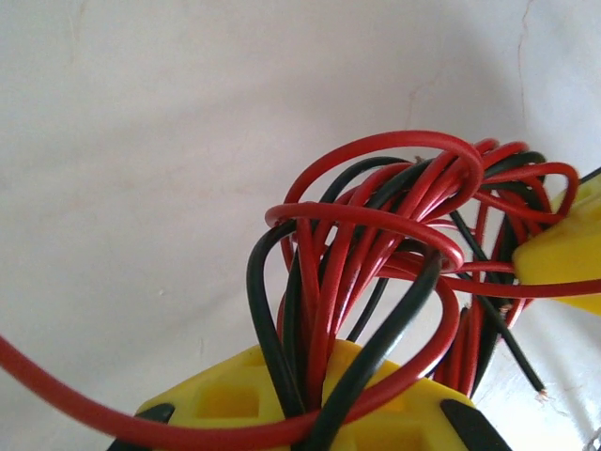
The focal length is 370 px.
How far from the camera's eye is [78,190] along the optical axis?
0.133 m

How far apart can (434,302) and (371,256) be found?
0.134 metres

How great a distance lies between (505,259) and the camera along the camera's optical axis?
125mm

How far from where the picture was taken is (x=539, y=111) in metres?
0.268

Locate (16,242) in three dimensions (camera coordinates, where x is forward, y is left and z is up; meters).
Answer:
(0.123, 0.096, -0.006)

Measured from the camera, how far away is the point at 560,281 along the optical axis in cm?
11.2

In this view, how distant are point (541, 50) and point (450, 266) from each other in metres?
0.282

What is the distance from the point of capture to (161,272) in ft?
0.468

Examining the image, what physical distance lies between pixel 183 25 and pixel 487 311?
165mm

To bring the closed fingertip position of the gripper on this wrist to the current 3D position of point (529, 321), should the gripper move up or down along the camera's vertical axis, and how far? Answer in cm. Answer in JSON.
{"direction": "down", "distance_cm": 2.8}

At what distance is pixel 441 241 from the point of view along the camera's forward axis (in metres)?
0.080

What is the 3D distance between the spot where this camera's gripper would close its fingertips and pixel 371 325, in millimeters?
96

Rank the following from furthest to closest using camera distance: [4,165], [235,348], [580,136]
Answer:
[580,136], [235,348], [4,165]

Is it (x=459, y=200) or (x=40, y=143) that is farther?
(x=40, y=143)

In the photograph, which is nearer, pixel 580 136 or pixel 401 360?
pixel 401 360

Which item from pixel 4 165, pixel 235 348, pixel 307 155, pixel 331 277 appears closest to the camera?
pixel 331 277

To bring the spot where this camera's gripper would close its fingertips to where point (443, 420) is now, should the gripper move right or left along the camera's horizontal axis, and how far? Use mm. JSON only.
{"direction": "right", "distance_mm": 21}

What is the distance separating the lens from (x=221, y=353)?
0.149m

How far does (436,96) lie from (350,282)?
17.9 cm

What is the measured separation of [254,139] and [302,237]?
94 millimetres

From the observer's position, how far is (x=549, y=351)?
242mm

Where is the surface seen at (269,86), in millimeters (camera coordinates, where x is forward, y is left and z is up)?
(172, 15, 65)

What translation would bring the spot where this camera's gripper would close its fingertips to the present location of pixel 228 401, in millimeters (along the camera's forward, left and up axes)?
(-25, 15, 2)

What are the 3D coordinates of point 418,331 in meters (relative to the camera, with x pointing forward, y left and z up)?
(0.195, -0.062, -0.056)

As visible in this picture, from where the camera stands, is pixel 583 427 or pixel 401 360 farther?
pixel 583 427

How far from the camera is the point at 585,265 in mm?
105

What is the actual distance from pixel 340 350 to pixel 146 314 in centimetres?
8.8
